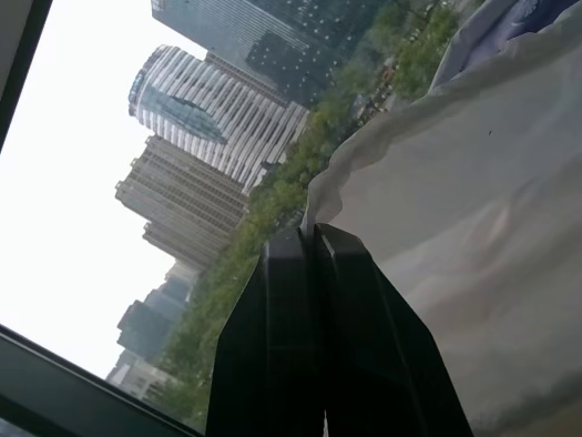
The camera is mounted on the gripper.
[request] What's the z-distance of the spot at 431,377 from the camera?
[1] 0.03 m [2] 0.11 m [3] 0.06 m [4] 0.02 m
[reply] 3
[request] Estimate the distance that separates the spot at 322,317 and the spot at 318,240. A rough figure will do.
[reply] 0.02 m.
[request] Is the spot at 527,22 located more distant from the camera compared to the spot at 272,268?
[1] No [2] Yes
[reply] 2
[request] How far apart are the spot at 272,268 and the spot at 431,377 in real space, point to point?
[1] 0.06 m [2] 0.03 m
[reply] 2
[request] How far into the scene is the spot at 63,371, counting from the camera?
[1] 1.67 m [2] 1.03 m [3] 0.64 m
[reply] 2
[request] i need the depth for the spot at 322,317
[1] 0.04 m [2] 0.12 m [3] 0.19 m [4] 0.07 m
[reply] 4
